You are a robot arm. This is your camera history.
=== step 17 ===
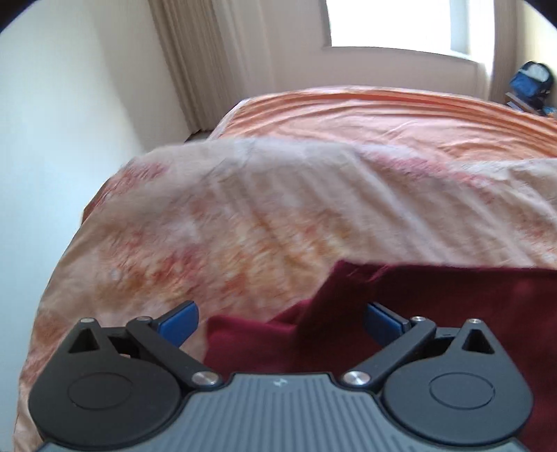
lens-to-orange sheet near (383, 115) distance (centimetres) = 78
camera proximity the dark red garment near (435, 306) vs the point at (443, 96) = dark red garment near (435, 306)
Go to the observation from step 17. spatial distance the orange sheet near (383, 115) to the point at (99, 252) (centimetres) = 91
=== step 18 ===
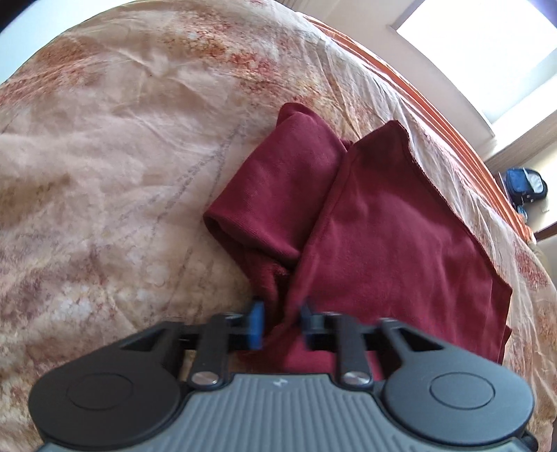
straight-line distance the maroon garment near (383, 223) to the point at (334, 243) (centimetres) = 7
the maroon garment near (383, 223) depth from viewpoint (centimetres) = 22
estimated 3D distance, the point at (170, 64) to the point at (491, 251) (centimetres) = 61
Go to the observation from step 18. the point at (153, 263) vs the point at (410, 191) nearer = point at (153, 263)
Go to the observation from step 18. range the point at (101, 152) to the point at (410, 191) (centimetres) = 29
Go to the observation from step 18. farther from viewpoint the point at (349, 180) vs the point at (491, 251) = point at (491, 251)
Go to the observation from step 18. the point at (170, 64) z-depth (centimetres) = 19
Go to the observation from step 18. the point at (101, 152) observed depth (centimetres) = 15
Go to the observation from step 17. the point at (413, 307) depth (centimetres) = 18
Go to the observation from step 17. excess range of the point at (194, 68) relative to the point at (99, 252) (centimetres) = 149
